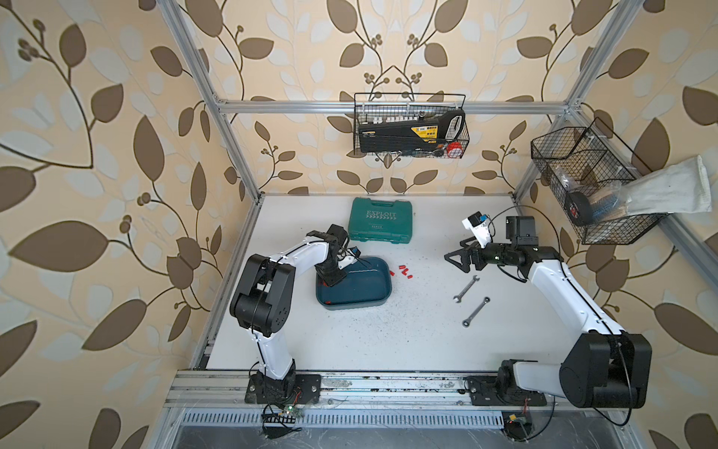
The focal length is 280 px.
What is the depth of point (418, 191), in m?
1.249
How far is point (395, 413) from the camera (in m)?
0.722
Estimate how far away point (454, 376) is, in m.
0.785
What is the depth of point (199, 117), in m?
0.884
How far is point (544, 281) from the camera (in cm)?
55.2
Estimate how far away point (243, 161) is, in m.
1.121
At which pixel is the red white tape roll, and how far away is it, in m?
(454, 149), 0.875 m
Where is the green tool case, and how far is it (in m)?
(370, 220), 1.081 m
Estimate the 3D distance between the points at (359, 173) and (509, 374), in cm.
86.2
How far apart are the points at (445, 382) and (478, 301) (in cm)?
28.5
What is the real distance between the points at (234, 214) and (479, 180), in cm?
102.9
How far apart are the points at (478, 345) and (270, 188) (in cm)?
103.2
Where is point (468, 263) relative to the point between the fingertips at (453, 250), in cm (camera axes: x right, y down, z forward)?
1.0, 2.5, -10.1
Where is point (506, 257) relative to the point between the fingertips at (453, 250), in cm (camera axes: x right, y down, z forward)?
9.4, 0.3, -13.4
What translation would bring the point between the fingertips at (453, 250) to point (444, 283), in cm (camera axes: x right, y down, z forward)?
1.2, 12.9, 14.5
